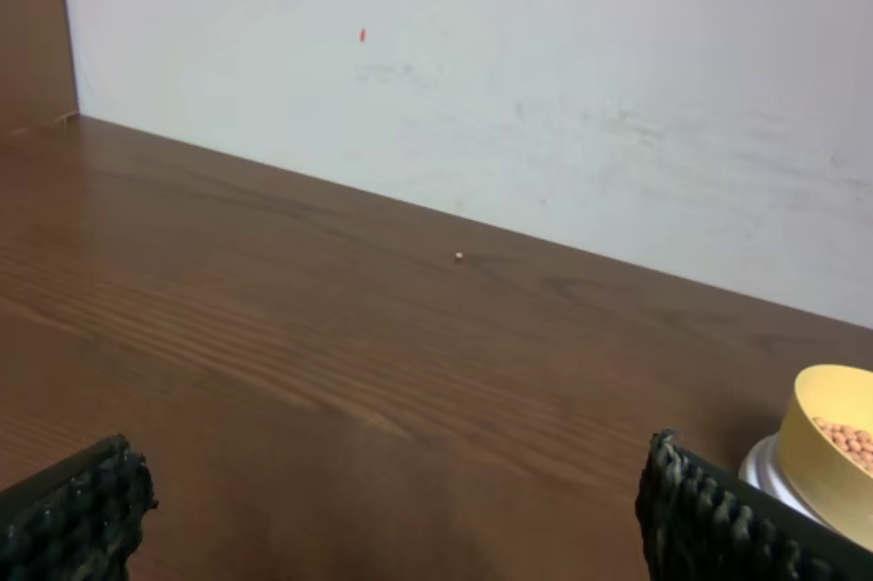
the pale yellow bowl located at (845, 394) lateral displacement from the jaws (cm; use signs: + is right):
+26.6
the pale yellow bowl along-axis offset from fingertips (cm):
18.5
